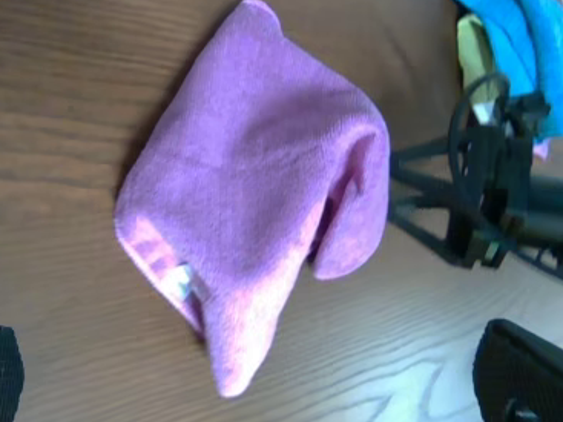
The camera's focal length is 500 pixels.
Query: Say whether the cloth at pixel x=253, y=194 is less than 0.1 m from the pincer tips. Return a boolean.
Result: false
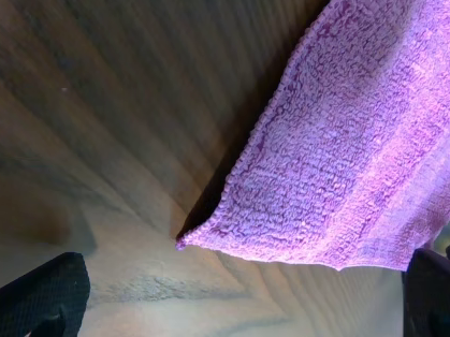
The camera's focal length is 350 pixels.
Query: Say whether the cloth at pixel x=438, y=45 is less than 0.3 m from the pincer tips. Return a boolean.
Result: true
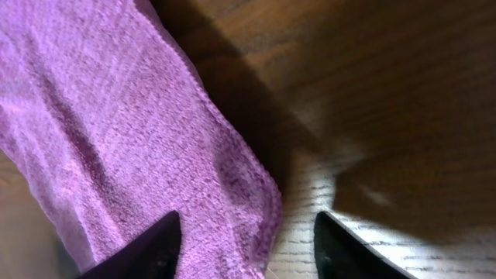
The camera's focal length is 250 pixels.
Query: Say whether the cloth at pixel x=128, y=151 is less than 0.06 m from the pincer tips. Return a boolean.
Result: false
